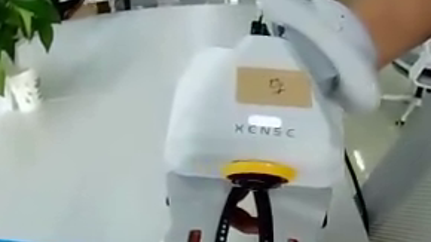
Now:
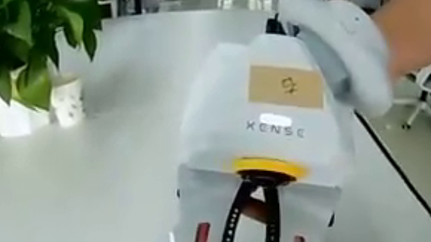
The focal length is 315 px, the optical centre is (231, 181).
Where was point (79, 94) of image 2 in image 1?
[34, 82]
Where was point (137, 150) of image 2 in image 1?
[73, 131]
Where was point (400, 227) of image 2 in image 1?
hidden
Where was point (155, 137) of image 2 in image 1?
[92, 119]
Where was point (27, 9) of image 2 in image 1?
out of view
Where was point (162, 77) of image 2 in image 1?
[122, 67]
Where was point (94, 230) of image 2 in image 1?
[15, 197]
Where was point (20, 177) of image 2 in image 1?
out of view
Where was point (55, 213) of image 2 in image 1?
out of view
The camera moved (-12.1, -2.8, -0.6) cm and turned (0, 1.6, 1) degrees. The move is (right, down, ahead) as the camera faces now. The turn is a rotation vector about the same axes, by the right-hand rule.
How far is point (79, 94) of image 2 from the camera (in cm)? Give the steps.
Same point in image 1: (34, 82)
Lens distortion: too large to triangulate
Depth ≈ 47.1 cm
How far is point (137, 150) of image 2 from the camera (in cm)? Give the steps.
Same point in image 1: (73, 131)
Lens distortion: too large to triangulate
Depth ≈ 42.8 cm
